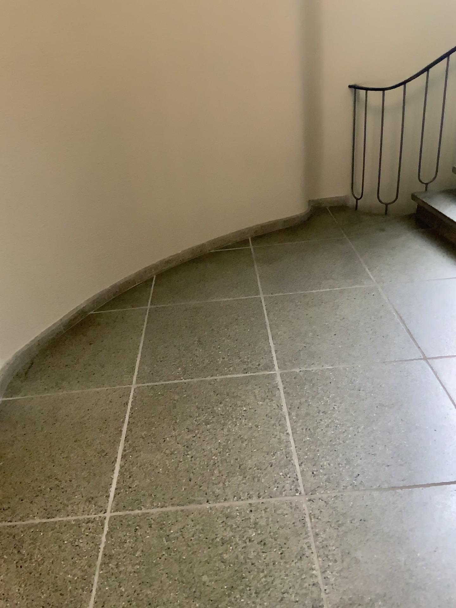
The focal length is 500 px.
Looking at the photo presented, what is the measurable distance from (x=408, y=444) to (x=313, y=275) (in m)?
1.44

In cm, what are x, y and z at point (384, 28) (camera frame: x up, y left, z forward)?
(190, -112, 357)

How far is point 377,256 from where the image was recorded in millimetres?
3297

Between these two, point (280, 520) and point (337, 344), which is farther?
point (337, 344)

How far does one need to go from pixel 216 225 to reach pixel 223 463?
6.75 ft

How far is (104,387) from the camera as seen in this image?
235cm

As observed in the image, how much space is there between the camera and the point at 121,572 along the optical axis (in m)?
1.55

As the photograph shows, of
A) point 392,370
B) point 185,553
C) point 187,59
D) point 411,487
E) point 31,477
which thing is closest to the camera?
point 185,553

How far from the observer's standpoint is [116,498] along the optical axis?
1782 millimetres

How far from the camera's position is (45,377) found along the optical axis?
2.46 m

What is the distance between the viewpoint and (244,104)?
3340 mm

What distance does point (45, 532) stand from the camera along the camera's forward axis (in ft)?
5.55

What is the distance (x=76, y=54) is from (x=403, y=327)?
7.08 feet

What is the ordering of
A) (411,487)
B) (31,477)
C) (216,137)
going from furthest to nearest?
1. (216,137)
2. (31,477)
3. (411,487)

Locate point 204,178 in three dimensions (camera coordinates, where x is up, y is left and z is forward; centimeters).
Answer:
(80, 15, 340)

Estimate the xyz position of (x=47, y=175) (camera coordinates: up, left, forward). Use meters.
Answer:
(0.62, 0.91, 2.56)

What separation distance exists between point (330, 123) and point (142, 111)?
1.58 m

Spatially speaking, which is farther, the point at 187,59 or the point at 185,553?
the point at 187,59

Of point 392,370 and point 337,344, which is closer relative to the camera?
point 392,370

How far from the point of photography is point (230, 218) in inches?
144

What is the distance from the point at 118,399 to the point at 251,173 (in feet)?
6.54

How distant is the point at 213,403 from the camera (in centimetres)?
218

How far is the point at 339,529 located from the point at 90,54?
248 cm
